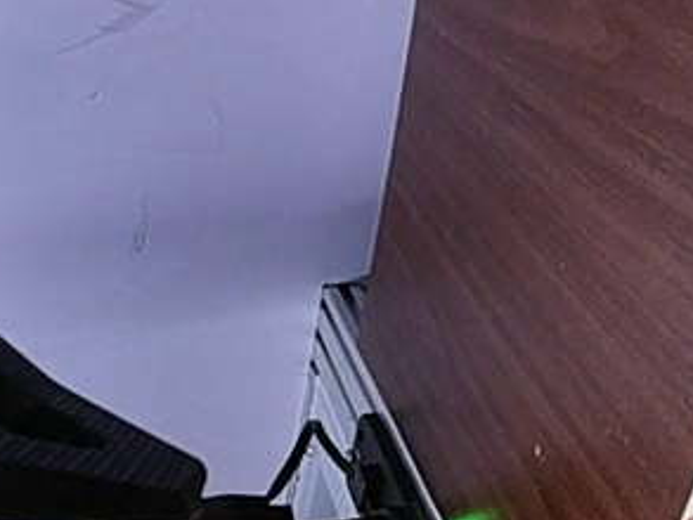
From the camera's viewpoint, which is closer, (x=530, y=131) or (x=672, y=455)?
(x=672, y=455)

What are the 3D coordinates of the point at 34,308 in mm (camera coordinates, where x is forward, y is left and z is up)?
(540, 221, -35)

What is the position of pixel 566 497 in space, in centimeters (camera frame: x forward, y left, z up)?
(31.6, -9.3, -9.8)

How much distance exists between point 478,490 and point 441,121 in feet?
0.618

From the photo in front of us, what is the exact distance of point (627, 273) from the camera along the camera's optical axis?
277 millimetres

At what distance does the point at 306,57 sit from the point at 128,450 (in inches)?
15.88

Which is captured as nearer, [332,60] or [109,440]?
[109,440]

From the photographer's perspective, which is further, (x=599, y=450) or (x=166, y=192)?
(x=166, y=192)

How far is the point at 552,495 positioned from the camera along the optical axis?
0.326 meters

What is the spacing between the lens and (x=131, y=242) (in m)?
0.531

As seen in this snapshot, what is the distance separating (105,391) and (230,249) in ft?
0.524

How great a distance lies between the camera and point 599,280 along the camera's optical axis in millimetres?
293

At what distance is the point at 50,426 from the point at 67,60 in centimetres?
37.5

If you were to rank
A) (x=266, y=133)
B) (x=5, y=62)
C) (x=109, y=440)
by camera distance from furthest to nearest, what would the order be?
(x=266, y=133) → (x=5, y=62) → (x=109, y=440)

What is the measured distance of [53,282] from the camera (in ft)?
1.746

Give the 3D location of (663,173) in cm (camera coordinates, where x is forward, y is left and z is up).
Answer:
(25.5, -10.7, 2.8)

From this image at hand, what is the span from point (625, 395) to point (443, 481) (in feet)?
0.554

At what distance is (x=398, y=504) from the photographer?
1.506ft

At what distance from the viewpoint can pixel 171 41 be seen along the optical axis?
0.457m

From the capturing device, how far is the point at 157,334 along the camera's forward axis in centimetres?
58.2

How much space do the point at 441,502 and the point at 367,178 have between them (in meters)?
0.228

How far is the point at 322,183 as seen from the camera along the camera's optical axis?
545 millimetres

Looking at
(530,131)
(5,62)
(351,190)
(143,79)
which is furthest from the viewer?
(351,190)
